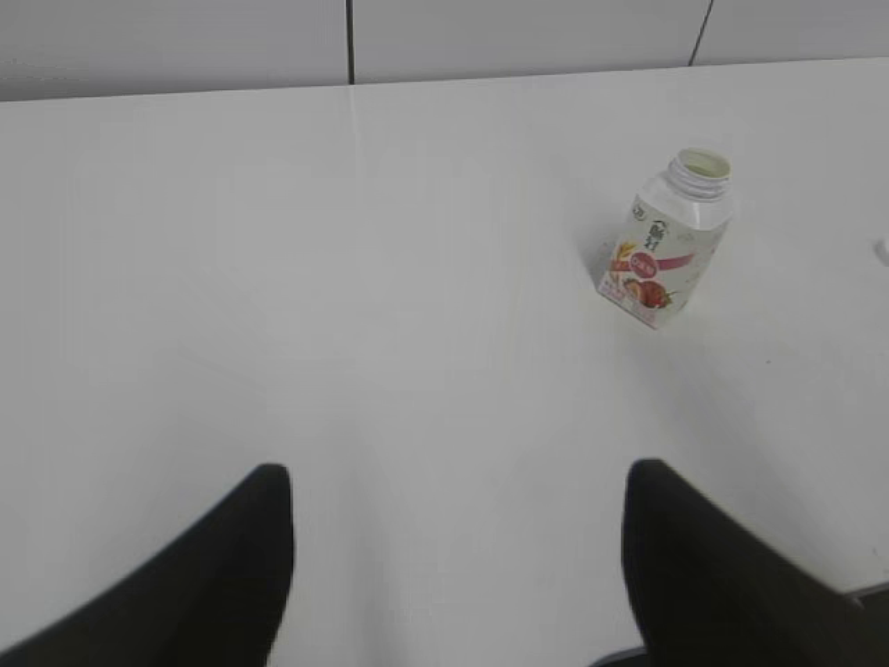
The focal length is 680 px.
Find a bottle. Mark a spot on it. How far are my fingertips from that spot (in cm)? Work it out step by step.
Where the fingertips would meet: pixel (460, 512), depth ~ 12.0 cm
Bottle: pixel (684, 209), depth ~ 41.0 cm
Forward = object depth - fingertip depth = 41.0 - 12.0 = 29.0 cm
Right of the fingertips ~ 14.0 cm
Down from the fingertips ~ -9.6 cm
Distance = sqrt(forward**2 + right**2 + down**2) = sqrt(29.0**2 + 14.0**2 + (-9.6)**2) = 33.6 cm
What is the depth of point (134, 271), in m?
0.500
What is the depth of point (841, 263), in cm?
53.4
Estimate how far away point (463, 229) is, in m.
0.547
